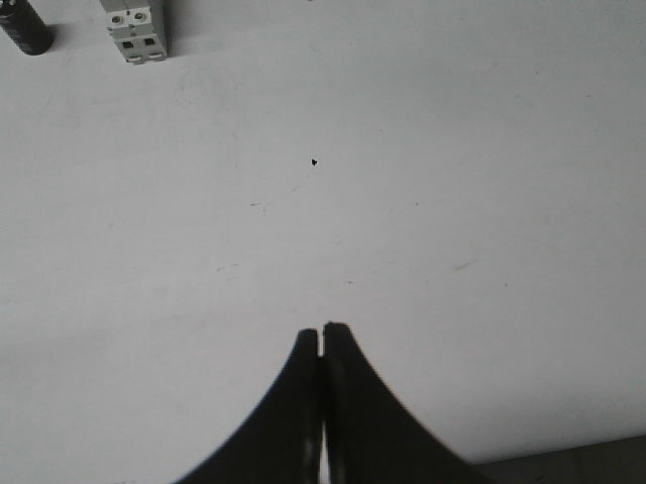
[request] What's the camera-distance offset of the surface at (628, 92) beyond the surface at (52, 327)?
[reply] 0.058 metres
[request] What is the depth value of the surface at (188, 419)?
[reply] 0.331 metres
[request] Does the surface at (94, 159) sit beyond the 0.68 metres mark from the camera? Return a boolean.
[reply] false
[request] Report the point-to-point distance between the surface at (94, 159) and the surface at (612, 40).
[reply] 0.446 metres
